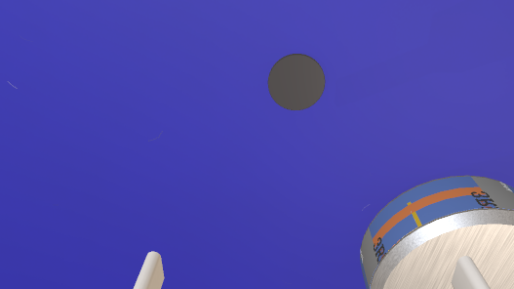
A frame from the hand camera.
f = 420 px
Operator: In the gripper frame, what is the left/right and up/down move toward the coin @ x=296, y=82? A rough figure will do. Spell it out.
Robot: Left zero centimetres; up three centimetres
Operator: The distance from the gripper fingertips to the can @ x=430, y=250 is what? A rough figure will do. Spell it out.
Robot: Eight centimetres
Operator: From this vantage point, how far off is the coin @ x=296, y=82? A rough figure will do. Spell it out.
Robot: Seventeen centimetres
